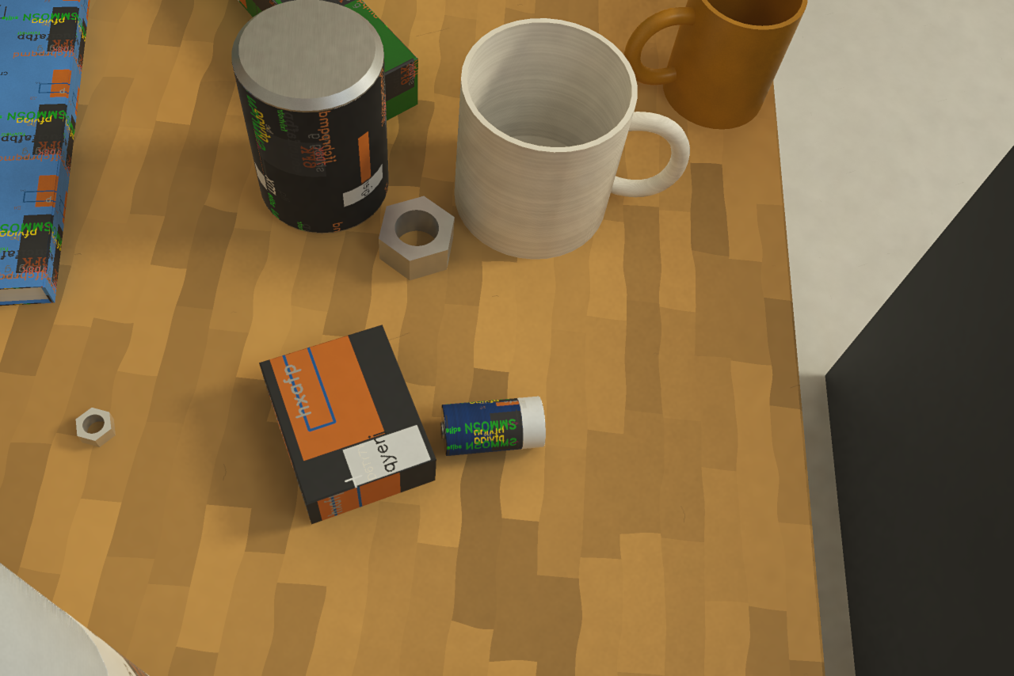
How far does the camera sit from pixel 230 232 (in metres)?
0.556

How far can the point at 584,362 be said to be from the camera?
53.5 cm

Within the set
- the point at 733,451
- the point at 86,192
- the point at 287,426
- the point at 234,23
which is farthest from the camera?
the point at 234,23

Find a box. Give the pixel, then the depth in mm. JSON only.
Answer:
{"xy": [348, 423], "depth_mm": 474}

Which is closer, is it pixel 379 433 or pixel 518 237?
pixel 379 433

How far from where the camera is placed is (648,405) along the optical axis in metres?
0.525

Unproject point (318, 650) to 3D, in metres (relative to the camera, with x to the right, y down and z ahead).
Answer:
(-0.087, 0.143, 0.451)

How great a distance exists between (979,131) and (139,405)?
56.79 inches

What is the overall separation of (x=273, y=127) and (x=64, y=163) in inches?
6.14

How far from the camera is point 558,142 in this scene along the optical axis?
60.2 cm

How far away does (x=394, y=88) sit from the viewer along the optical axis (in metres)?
0.584

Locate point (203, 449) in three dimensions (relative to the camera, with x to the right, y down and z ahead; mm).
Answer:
(-152, 56, 493)

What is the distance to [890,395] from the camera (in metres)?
1.103

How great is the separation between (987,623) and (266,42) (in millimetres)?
769

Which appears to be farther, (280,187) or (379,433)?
(280,187)

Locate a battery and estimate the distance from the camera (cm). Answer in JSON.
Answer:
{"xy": [493, 426], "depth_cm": 48.5}

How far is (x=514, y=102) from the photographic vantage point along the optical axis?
1.883 feet

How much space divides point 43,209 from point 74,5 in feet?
0.508

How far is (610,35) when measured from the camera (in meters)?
0.655
